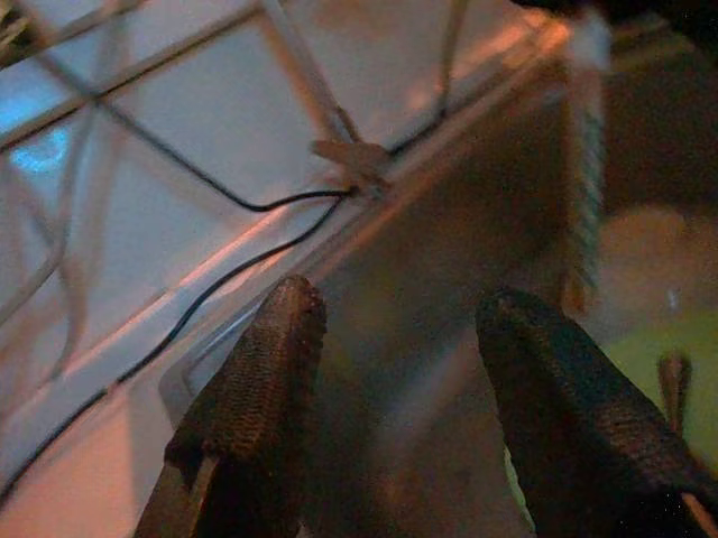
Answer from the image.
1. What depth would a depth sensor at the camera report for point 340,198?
Roughly 46.3 cm.
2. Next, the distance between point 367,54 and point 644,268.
Roughly 34.2 cm.
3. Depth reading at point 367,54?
Roughly 48.0 cm.
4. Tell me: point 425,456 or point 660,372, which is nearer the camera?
Point 660,372.
